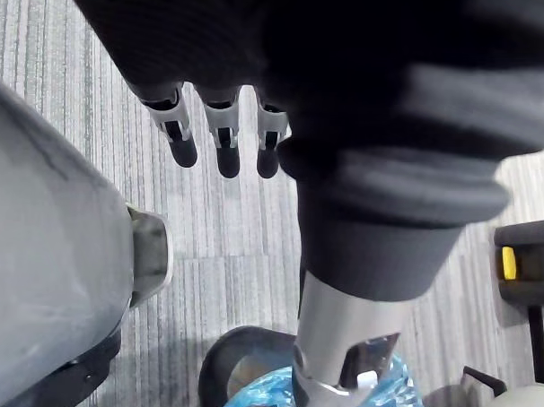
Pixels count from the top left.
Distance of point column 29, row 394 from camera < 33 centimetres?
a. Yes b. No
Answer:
a.
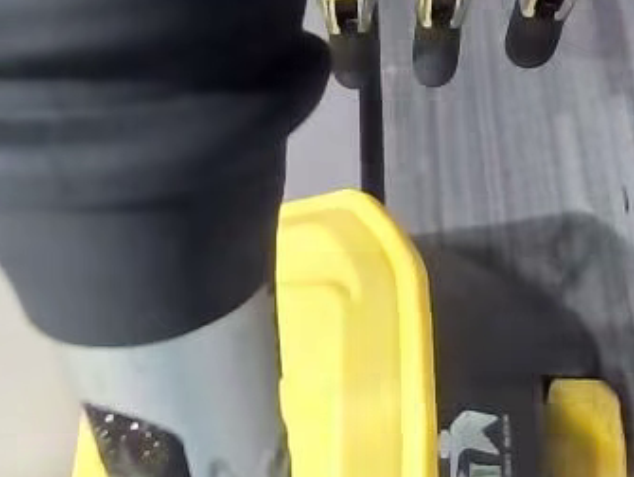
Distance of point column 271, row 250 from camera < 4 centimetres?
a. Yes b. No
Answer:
b.
